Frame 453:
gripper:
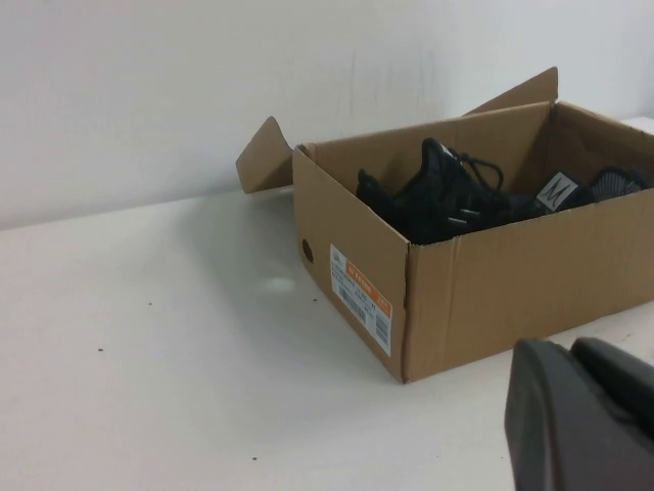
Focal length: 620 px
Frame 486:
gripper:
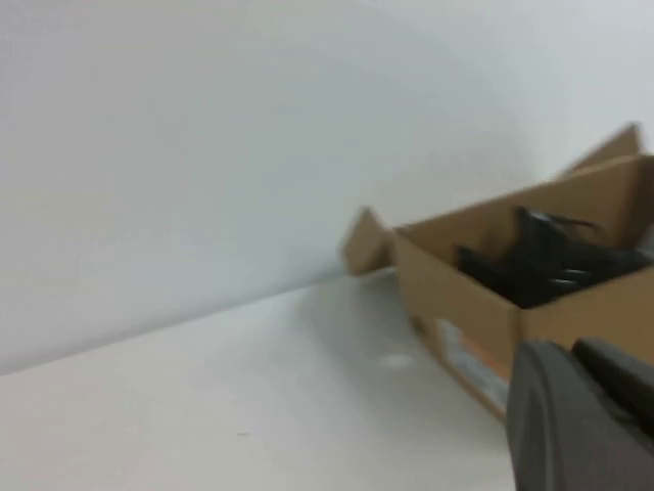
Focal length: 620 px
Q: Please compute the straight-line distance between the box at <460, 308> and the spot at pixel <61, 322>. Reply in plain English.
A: About 0.519 m, straight-line.
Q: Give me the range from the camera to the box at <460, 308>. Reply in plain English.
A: The box at <460, 308> sits about 0.514 m away.
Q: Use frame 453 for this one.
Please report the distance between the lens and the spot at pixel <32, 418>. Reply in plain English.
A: 0.461 m, roughly.
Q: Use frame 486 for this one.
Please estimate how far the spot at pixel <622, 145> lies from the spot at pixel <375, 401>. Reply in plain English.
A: 0.440 m
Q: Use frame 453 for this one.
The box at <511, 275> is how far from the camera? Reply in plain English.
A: I'd estimate 0.478 m.
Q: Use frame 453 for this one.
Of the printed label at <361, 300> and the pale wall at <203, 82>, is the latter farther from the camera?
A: yes
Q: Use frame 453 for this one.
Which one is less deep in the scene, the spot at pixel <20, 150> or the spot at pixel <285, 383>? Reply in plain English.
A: Should be the spot at pixel <285, 383>.
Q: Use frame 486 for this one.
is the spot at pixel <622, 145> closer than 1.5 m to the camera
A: yes
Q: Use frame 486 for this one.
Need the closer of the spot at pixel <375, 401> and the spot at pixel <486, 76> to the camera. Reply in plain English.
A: That would be the spot at pixel <375, 401>.
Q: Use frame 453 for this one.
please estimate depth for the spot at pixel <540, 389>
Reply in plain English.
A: It's 0.092 m away.
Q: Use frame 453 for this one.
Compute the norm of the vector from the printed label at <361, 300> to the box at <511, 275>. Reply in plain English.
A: Somewhere around 0.121 m.
